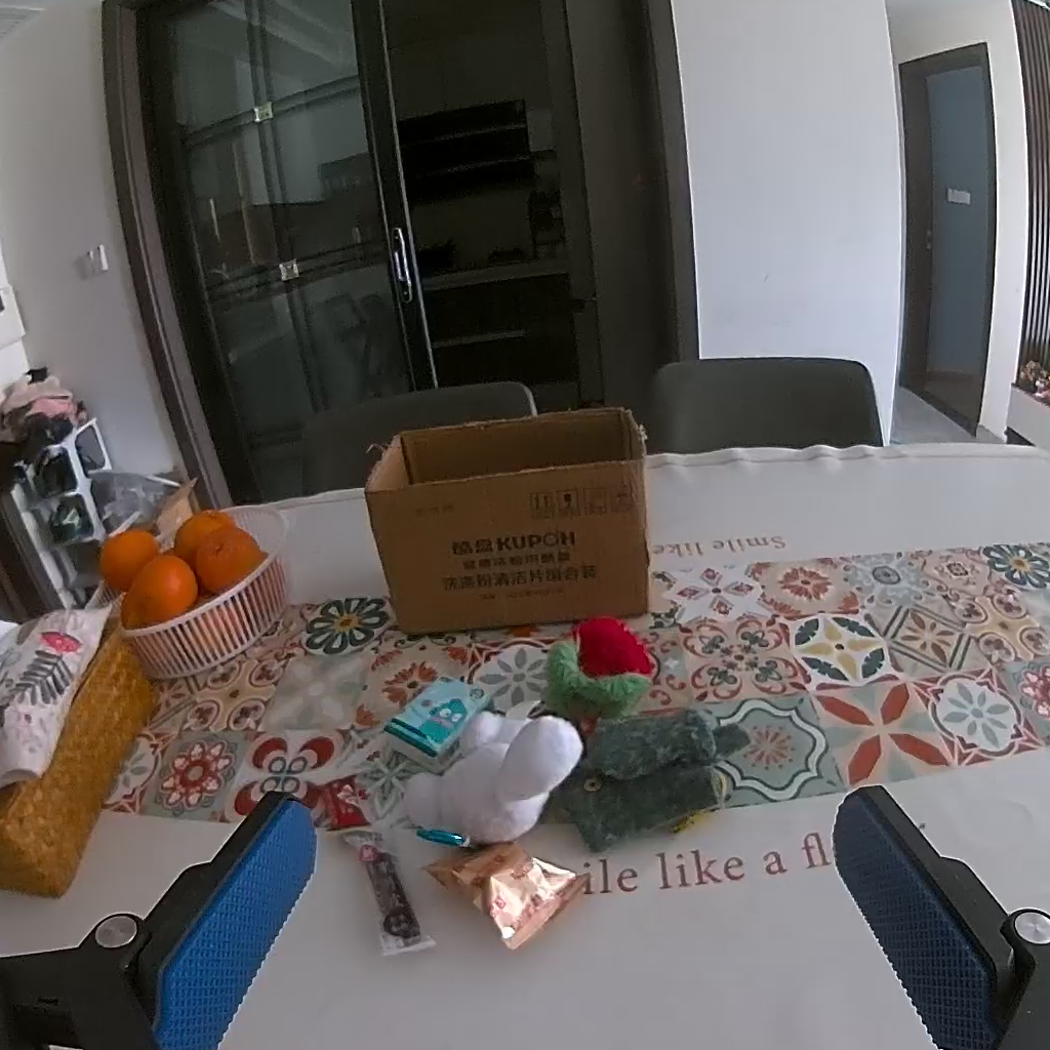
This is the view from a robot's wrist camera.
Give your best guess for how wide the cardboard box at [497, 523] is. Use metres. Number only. 0.226
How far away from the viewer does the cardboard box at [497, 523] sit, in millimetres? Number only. 508
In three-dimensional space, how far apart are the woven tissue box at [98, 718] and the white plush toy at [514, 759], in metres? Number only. 0.400
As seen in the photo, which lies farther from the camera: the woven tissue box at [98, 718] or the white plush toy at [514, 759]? woven tissue box
